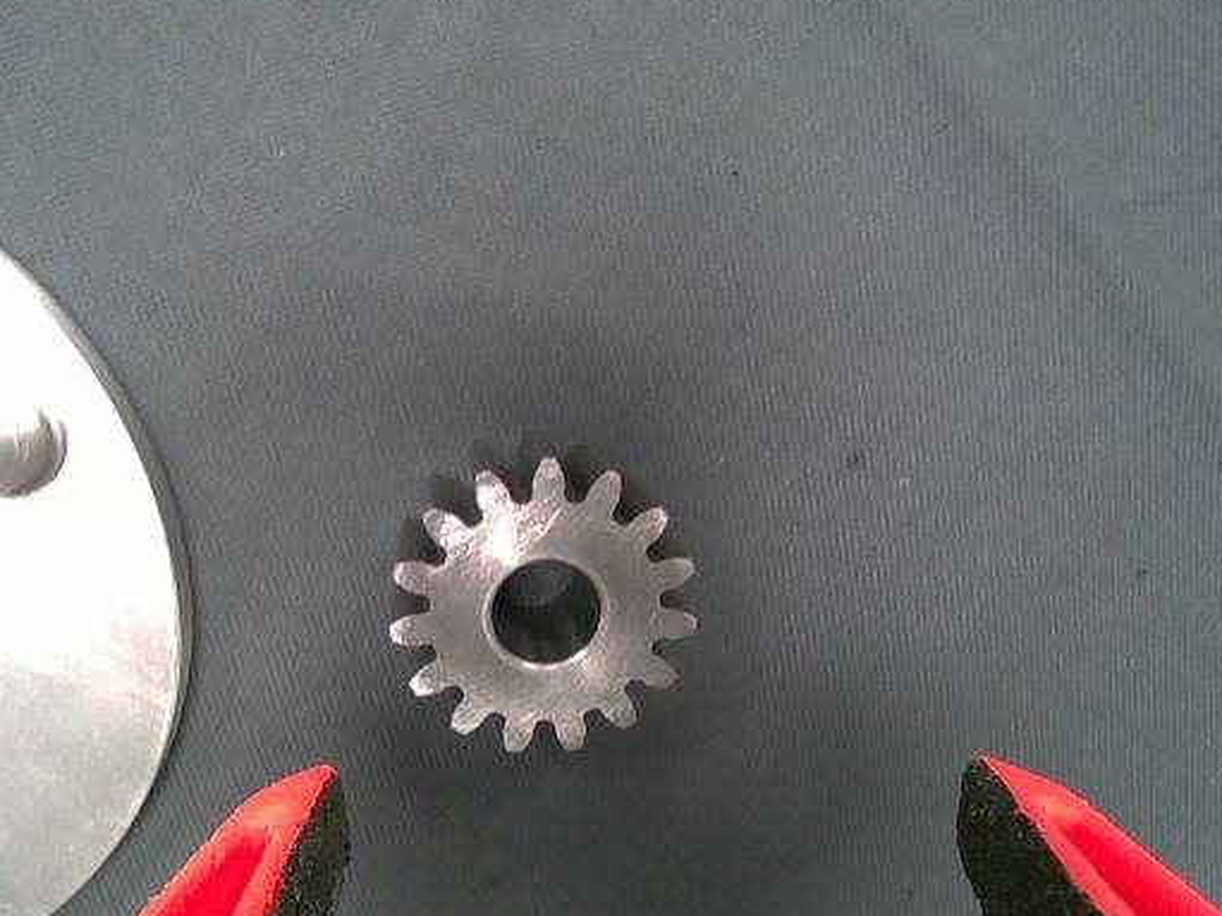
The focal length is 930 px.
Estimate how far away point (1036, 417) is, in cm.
15.1
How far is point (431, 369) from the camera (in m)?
0.14
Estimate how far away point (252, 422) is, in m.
0.14
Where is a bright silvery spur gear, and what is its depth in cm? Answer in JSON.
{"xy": [594, 618], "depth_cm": 13.0}
